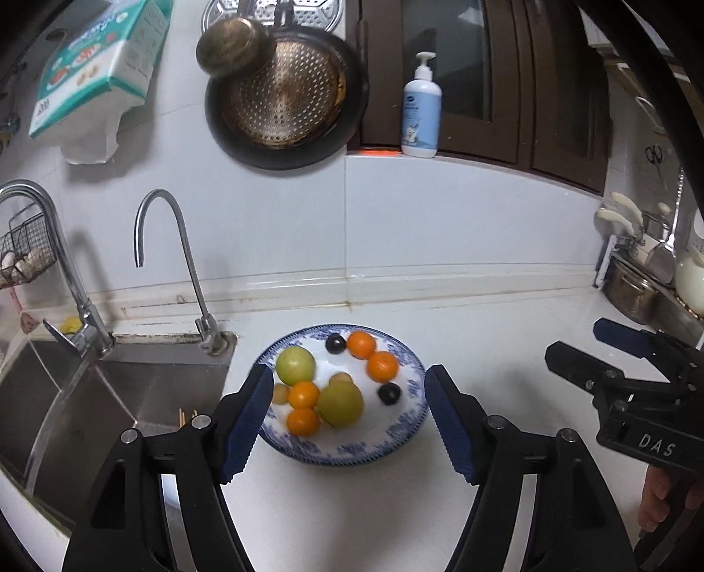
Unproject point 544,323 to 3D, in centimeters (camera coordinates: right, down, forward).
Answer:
(36.8, 4.6, 41.1)

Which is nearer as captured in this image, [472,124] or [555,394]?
[555,394]

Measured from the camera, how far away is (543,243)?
465 millimetres

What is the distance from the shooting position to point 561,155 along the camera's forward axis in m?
0.42

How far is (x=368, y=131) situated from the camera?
1.276 feet

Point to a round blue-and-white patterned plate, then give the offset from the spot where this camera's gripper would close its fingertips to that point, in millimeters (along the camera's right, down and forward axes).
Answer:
(409,429), offset (63, 99, 118)

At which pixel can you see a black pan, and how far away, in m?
(286,88), 0.252 m

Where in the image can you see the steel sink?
[88,396]

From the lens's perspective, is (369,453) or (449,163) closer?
(369,453)

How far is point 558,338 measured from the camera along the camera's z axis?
37.2 centimetres

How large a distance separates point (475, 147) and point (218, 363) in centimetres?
58.2

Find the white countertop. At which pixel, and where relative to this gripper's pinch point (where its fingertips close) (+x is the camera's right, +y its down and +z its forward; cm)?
(484, 352), offset (20.1, 4.4, 22.7)

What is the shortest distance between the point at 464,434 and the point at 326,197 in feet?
1.22

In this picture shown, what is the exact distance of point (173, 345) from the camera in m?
0.39

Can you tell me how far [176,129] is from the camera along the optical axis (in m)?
0.28

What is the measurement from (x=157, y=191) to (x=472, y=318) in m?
0.48

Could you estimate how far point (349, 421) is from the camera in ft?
0.81

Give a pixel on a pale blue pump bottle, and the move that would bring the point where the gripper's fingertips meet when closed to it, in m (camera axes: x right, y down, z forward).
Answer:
(421, 110), offset (0.110, -0.318, 0.194)

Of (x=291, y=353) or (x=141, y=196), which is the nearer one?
(x=291, y=353)

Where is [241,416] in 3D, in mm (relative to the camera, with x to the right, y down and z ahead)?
(-36, 40, 80)

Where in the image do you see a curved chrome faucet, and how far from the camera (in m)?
(190, 262), 0.308 m

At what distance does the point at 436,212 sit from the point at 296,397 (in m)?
0.35

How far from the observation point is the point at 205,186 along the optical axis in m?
0.34
